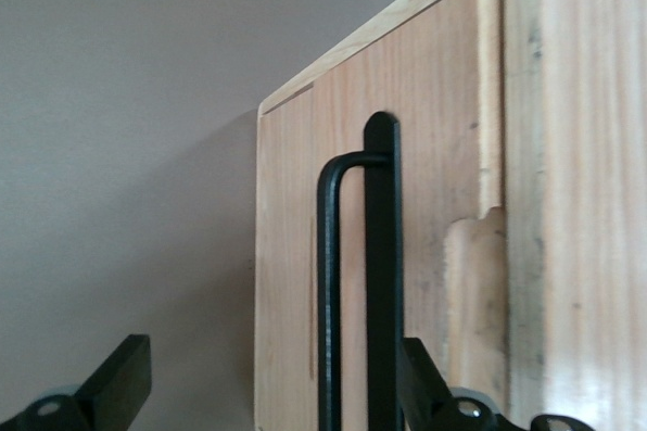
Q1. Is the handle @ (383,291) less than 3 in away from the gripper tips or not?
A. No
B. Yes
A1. B

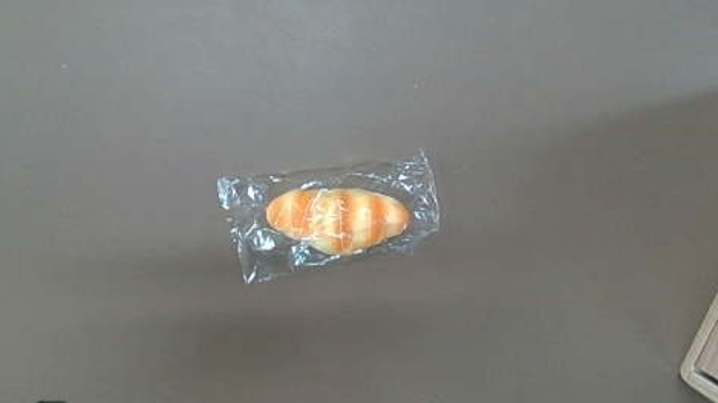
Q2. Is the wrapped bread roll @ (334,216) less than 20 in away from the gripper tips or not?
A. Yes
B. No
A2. A

